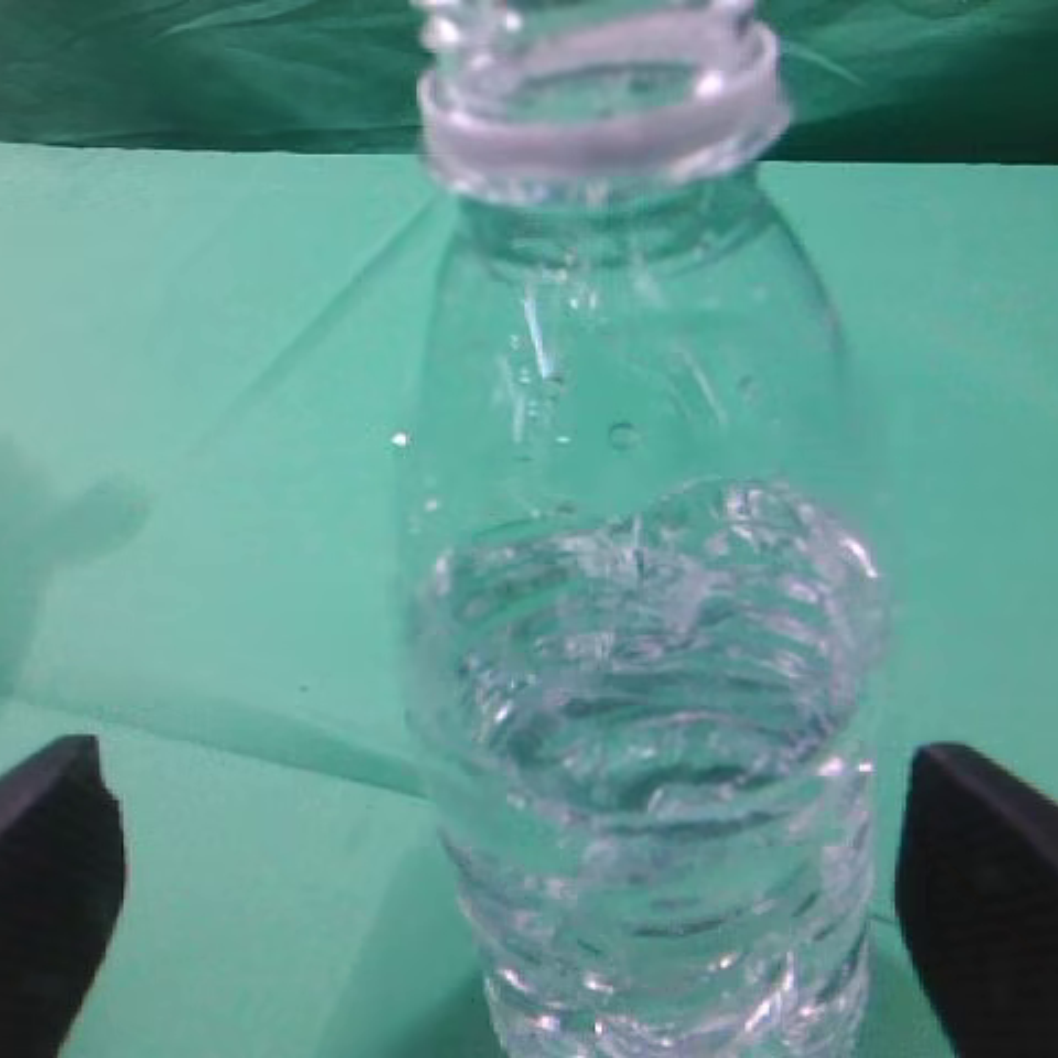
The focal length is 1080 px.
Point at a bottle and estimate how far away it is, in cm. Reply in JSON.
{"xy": [675, 298], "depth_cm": 40.7}
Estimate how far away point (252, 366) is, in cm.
40.8
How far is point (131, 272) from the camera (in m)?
0.489
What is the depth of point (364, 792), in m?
0.248
